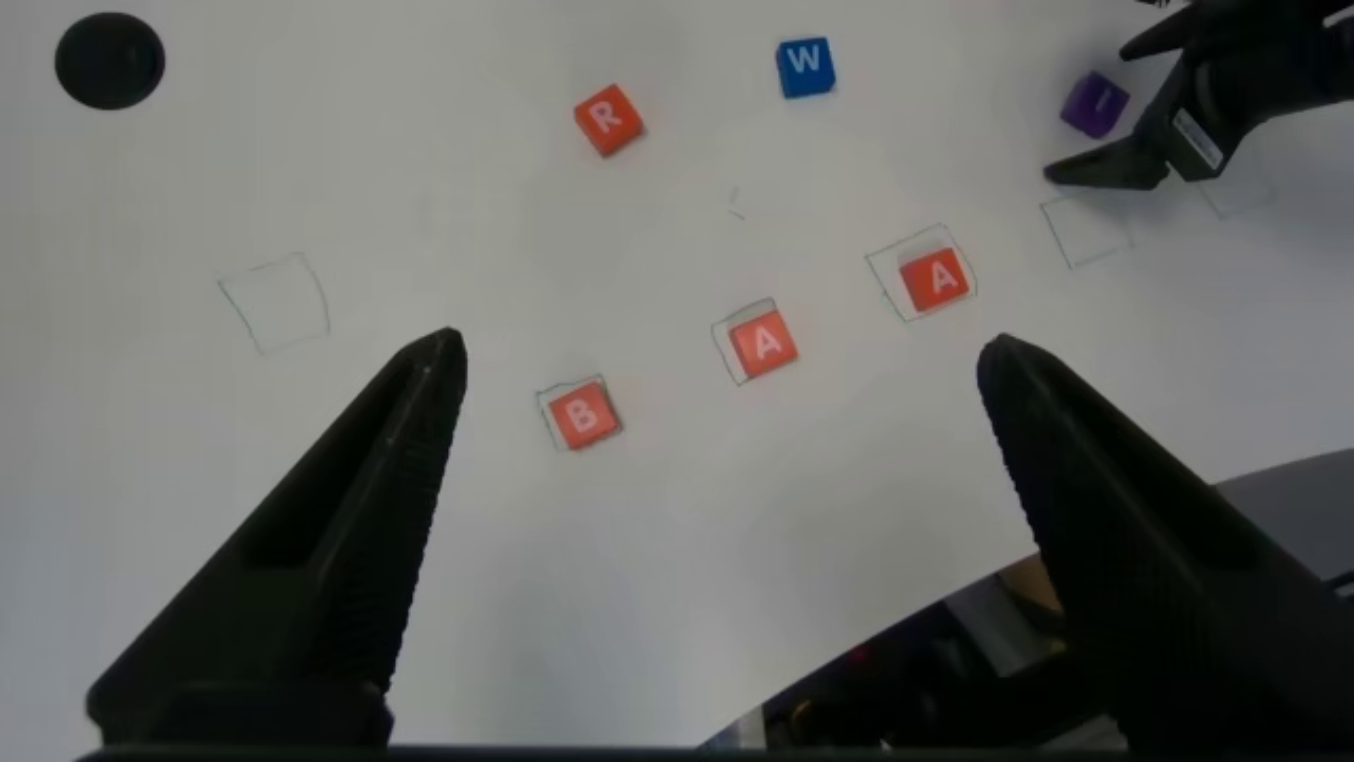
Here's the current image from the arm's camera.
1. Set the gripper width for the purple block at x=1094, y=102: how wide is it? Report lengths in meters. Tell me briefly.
Edge to edge, the purple block at x=1094, y=102 spans 0.033 m.
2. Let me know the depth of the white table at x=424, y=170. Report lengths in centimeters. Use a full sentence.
The camera sees the white table at x=424, y=170 at a depth of 40.3 cm.
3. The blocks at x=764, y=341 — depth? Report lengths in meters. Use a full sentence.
Seen from the camera, the blocks at x=764, y=341 lies at a depth of 0.398 m.
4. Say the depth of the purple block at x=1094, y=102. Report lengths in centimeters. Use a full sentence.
The distance between the lens and the purple block at x=1094, y=102 is 43.0 cm.
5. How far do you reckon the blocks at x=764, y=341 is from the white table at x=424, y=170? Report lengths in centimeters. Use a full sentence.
The actual distance between the blocks at x=764, y=341 and the white table at x=424, y=170 is close to 22.5 cm.
